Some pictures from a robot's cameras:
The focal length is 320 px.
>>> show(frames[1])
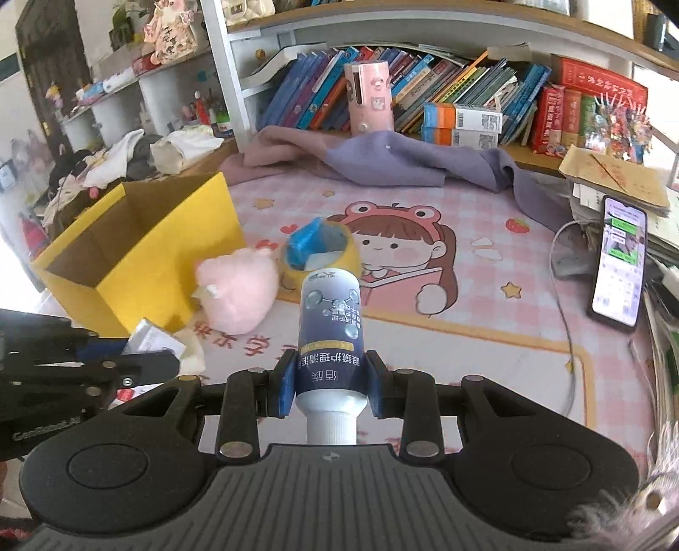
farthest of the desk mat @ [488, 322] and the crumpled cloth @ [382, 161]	crumpled cloth
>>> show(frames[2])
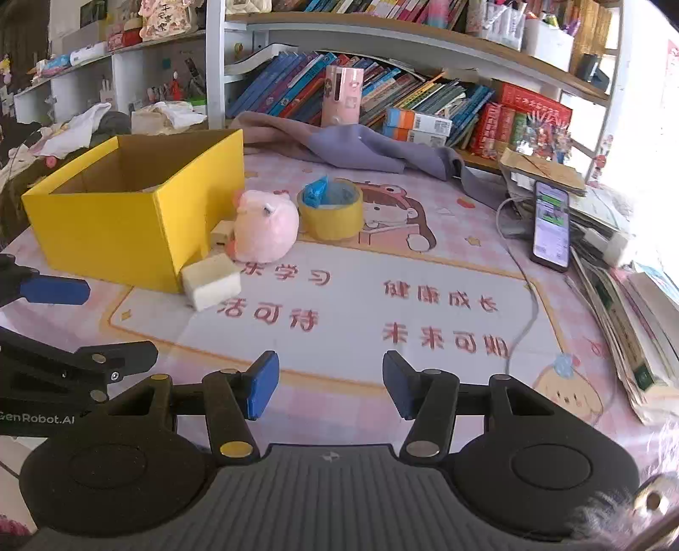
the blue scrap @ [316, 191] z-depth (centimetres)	38.7
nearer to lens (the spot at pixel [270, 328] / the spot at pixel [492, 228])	spot at pixel [270, 328]
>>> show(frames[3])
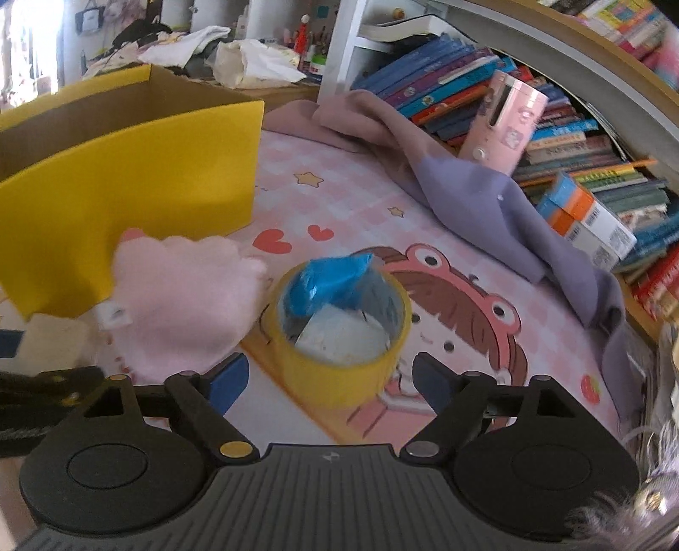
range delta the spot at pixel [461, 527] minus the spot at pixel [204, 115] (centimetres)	-13.5
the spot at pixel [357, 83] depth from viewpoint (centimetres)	52.0
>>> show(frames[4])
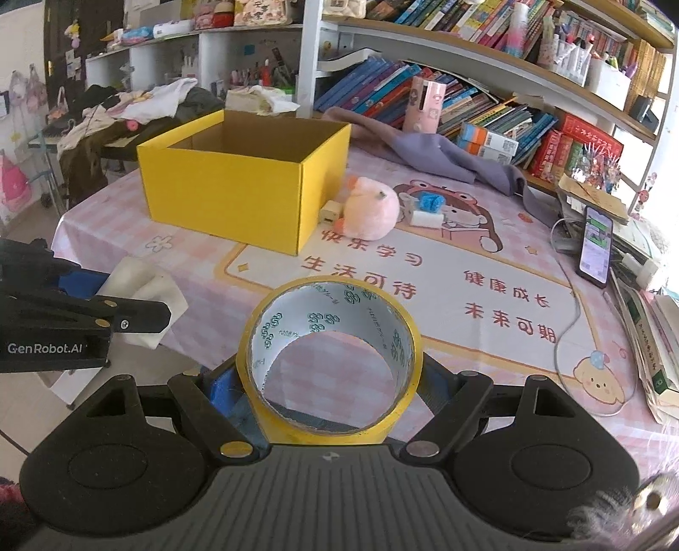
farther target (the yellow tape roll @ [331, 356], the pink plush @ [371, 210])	pink plush
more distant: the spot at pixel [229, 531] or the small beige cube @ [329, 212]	small beige cube @ [329, 212]
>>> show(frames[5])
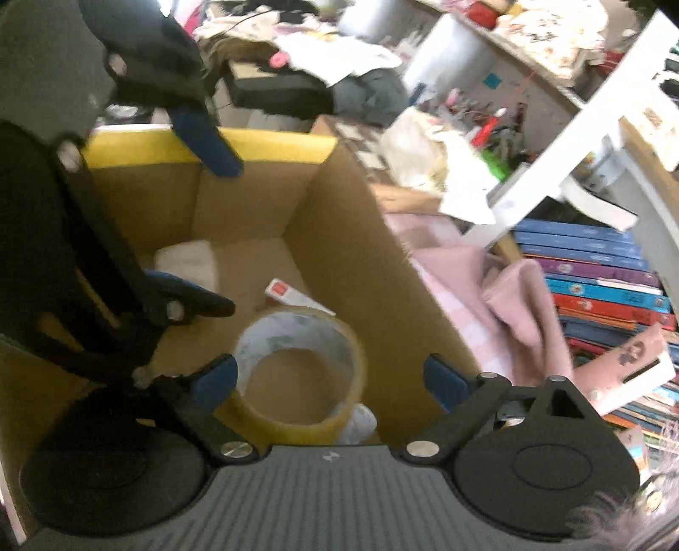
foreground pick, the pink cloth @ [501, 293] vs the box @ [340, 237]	box
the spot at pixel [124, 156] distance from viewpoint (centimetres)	14.0
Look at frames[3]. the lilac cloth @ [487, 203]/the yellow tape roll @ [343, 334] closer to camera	yellow tape roll
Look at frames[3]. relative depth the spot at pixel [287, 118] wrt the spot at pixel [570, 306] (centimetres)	10.3
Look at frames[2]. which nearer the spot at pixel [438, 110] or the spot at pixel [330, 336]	spot at pixel [330, 336]
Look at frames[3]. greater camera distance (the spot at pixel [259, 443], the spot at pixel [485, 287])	spot at pixel [485, 287]
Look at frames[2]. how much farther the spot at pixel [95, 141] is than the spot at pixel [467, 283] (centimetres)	24.2
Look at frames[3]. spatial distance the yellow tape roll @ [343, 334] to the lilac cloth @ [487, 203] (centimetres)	24.3
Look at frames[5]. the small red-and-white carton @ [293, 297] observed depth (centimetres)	22.8
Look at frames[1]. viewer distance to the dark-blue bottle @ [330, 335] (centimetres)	13.1
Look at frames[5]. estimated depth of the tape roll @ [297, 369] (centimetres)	23.0
